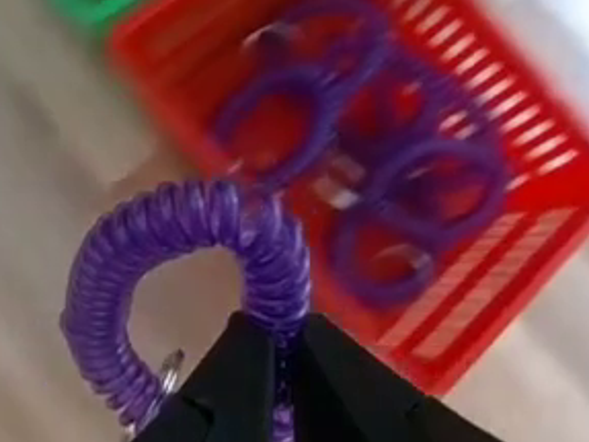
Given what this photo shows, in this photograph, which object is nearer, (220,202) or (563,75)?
(220,202)

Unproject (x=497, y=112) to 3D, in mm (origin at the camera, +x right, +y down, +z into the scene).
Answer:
(78, -42, 269)

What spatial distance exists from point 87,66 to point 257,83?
0.076 metres

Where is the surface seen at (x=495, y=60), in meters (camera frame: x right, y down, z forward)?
(0.074, -0.059, 0.257)

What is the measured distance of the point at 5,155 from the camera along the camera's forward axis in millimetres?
259

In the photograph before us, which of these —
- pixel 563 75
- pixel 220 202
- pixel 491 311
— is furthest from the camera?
pixel 563 75

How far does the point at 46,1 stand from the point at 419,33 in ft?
0.505

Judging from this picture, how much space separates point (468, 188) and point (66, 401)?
7.08 inches

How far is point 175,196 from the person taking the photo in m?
0.098

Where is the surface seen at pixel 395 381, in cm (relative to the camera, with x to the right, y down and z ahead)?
(1.2, 1.9, 8.1)

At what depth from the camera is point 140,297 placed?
0.868ft

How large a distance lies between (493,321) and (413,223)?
0.171 ft

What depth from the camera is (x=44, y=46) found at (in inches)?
10.57

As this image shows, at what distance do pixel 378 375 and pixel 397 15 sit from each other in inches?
8.46

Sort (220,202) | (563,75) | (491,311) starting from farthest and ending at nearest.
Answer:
1. (563,75)
2. (491,311)
3. (220,202)

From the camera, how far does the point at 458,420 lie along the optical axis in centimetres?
7.1

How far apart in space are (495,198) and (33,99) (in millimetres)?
191

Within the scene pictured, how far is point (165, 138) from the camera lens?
0.280 metres

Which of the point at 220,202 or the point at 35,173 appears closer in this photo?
the point at 220,202

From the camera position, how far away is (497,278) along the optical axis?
0.257 metres

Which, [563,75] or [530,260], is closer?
[530,260]

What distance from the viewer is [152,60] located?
23.1cm

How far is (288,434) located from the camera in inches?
3.77
